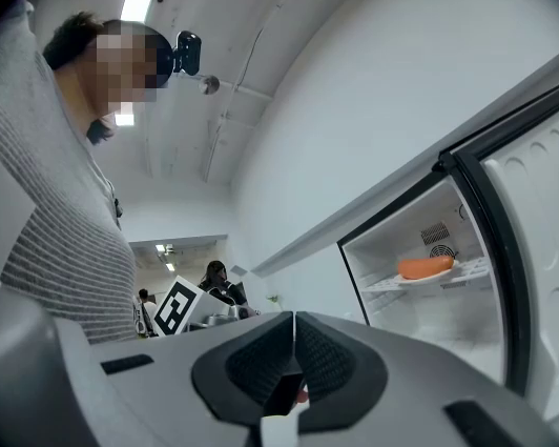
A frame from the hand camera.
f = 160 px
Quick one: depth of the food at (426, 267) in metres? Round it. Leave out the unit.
0.2
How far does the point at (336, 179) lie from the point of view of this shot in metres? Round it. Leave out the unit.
1.0
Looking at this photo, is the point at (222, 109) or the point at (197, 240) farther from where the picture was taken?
point at (197, 240)
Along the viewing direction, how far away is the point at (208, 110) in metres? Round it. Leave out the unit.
1.8
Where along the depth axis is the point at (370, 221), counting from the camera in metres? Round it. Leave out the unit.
0.4
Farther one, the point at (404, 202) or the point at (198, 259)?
point at (198, 259)
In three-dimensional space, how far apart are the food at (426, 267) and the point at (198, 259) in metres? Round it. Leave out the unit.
5.8
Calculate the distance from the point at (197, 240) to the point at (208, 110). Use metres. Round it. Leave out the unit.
1.9
